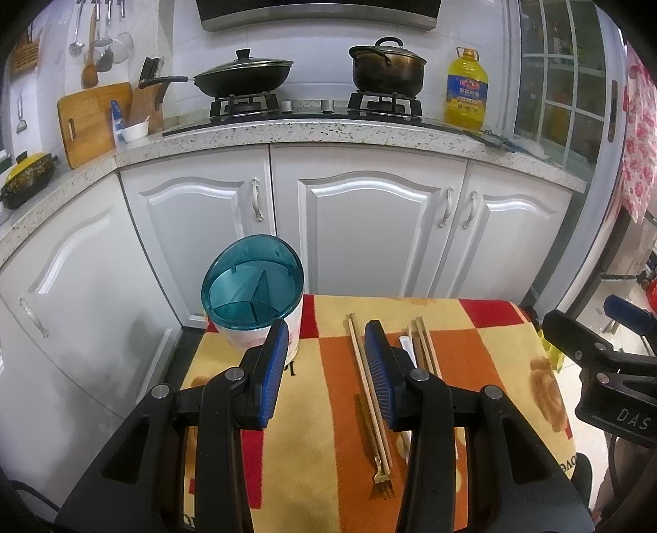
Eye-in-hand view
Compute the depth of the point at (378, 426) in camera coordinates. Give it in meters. The distance between the lens and the point at (378, 426) is 0.252 meters.
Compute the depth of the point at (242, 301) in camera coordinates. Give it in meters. The distance between the lens and the point at (242, 301) is 0.281 meters.
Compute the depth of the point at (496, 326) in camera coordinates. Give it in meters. The distance between the lens and the point at (496, 326) is 0.366 meters.
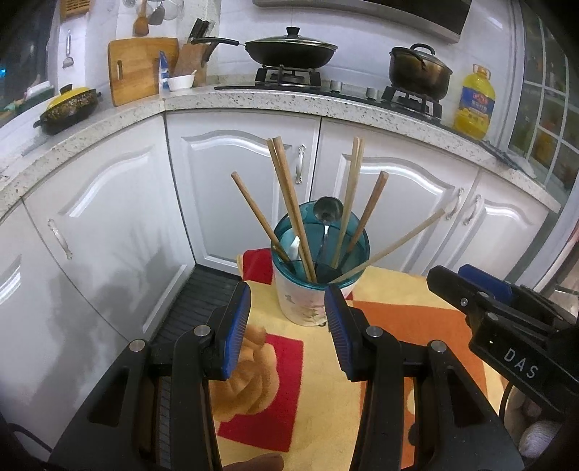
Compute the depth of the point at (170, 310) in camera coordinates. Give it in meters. The distance between the lens and the point at (170, 310) is 0.793 meters.
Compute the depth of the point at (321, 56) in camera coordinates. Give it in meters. The distance between the lens and the point at (321, 56) is 0.543 meters.
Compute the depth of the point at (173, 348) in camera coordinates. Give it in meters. The distance between the lens and the point at (173, 348) is 0.071 meters.
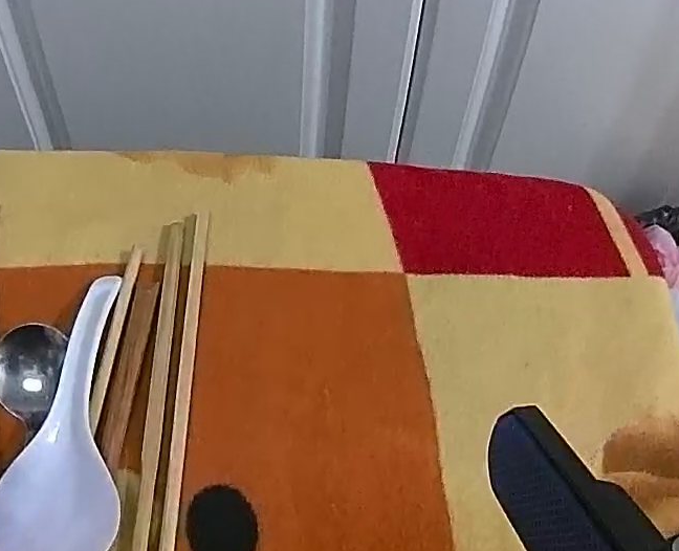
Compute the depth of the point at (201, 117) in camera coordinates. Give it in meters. The distance between the lens and the point at (201, 117) is 0.612 meters.
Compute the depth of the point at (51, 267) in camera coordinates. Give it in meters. The distance between the lens and the point at (51, 267) is 0.291 meters.
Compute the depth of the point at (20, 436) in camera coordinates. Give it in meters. The distance between the lens and the point at (20, 436) is 0.243 meters.
